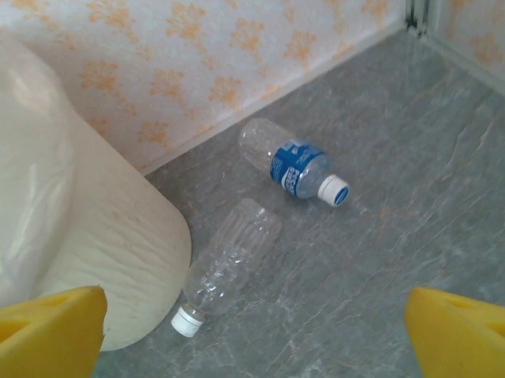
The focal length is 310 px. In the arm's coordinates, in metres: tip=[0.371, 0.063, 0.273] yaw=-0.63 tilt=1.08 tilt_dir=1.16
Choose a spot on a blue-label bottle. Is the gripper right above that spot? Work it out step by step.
Blue-label bottle: at (293, 168)
Where the gripper would land: (357, 358)
Offset right in the image ≈ -0.031 m
Offset up in the image ≈ 0.190 m
Image right, in the arm's axes = (cos(yaw), sin(yaw)) = (cos(-0.63), sin(-0.63)) = (0.808, -0.589)
Image up, in the arm's axes = (-sin(yaw), cos(yaw)) = (0.589, 0.808)
Move = offset right × image right + offset up × image up = -0.031 × (0.808, -0.589) + 0.190 × (0.589, 0.808) = (0.087, 0.172) m
New position = tip + move = (0.371, 0.063) + (0.087, 0.172) = (0.458, 0.235) m
Length of the move = √(0.087² + 0.172²) = 0.193 m
Lined up (within 0.02 m)? 0.193 ≥ 0.02, so no
